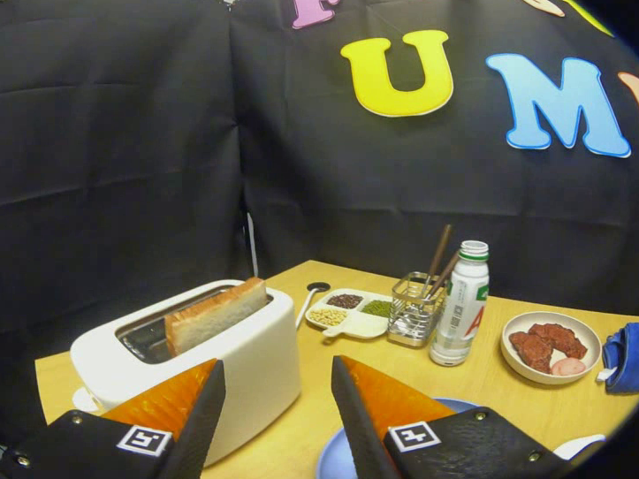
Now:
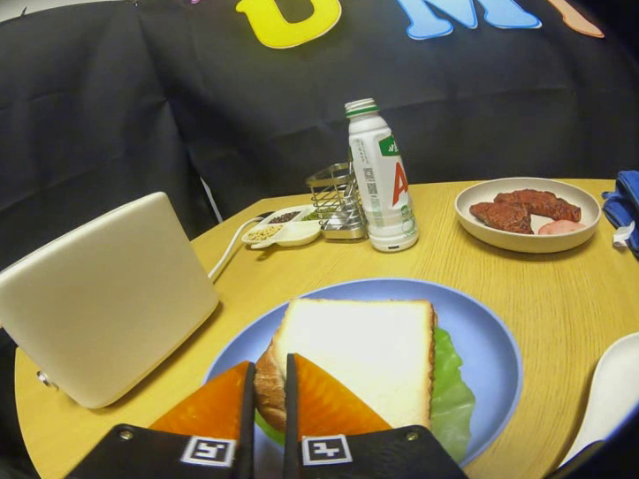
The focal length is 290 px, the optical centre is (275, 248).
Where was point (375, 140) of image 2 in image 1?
[476, 287]
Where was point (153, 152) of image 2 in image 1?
[210, 176]
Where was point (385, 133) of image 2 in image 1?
[485, 281]
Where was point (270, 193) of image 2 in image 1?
[320, 258]
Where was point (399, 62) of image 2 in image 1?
[488, 166]
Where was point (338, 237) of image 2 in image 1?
[400, 341]
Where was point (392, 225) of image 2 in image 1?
[456, 349]
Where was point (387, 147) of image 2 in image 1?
[482, 293]
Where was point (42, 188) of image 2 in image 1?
[88, 187]
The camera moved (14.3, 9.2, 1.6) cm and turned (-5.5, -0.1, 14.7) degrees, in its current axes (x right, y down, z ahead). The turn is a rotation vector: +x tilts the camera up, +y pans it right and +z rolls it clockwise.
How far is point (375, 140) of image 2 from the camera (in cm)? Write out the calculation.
Same point in image 1: (476, 287)
Lens distortion: too large to triangulate
Estimated depth ≈ 27.3 cm
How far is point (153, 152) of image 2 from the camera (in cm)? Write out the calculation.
Same point in image 1: (210, 176)
Lens distortion: too large to triangulate
Estimated depth ≈ 95.9 cm
